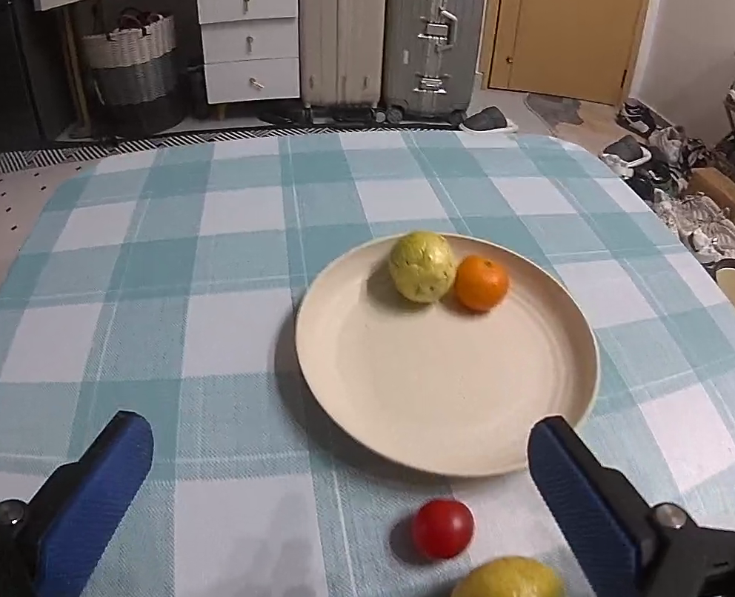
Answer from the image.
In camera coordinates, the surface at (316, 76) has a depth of 162.2 cm.
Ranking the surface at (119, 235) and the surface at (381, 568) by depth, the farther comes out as the surface at (119, 235).
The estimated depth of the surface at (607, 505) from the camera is 7.4 cm.
